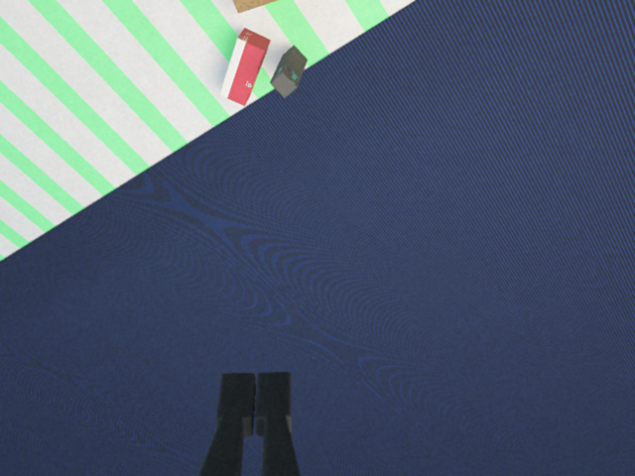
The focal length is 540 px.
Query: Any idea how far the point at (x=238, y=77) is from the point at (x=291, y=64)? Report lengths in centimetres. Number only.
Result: 5
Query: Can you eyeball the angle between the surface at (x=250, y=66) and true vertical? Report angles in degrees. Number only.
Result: 90
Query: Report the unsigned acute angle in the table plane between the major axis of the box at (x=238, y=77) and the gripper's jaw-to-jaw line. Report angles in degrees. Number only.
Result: 69
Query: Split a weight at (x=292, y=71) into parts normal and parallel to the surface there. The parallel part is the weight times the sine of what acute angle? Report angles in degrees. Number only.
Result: 90
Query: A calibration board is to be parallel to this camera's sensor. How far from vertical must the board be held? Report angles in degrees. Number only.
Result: 47
